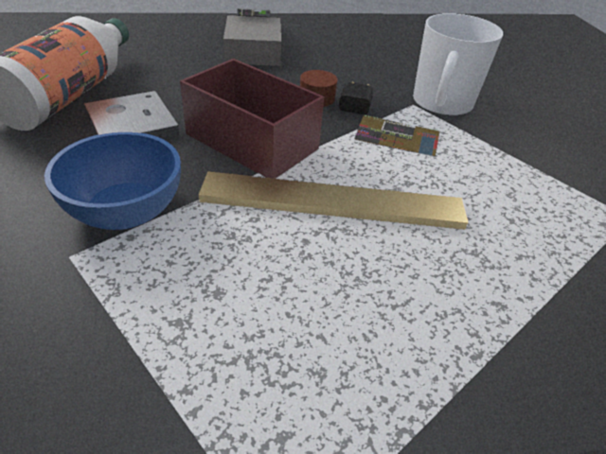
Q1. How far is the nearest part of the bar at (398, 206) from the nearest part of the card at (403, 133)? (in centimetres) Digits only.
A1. 7.5

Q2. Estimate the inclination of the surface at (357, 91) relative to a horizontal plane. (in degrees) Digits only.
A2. 1

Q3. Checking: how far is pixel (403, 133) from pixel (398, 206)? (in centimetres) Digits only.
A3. 13.6

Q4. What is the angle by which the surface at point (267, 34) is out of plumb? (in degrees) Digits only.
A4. 90

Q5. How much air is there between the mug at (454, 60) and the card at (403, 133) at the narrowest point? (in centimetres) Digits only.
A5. 2.7

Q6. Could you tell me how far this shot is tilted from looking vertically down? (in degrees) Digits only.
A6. 48

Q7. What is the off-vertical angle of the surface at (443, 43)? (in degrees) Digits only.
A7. 3

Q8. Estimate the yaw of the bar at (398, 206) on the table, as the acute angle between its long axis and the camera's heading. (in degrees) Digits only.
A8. 89

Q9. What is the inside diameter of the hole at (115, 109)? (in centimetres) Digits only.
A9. 2.0

